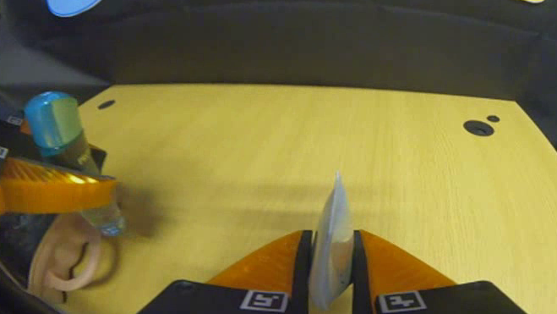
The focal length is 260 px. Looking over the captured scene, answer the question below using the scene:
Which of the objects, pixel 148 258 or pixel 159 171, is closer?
pixel 148 258

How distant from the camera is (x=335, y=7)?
0.358m

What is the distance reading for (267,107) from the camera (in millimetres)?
447

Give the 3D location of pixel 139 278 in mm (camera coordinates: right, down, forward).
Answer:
(-162, 148, 210)

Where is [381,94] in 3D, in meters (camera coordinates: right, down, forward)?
(0.192, -0.135, 0.444)

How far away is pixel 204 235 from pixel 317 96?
34.6 centimetres

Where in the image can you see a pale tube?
[332, 242]

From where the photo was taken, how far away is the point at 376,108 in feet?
1.305

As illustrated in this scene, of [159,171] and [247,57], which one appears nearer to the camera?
[159,171]

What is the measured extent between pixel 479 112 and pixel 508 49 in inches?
6.72

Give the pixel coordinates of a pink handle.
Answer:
[68, 259]

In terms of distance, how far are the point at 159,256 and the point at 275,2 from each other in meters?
0.469

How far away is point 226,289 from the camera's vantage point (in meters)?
0.078

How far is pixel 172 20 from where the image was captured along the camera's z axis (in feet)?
1.452

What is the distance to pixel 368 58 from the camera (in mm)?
427

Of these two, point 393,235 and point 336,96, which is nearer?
point 393,235

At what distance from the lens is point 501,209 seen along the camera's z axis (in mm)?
200

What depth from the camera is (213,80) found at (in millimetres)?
578

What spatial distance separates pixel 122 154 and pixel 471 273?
21.20 inches
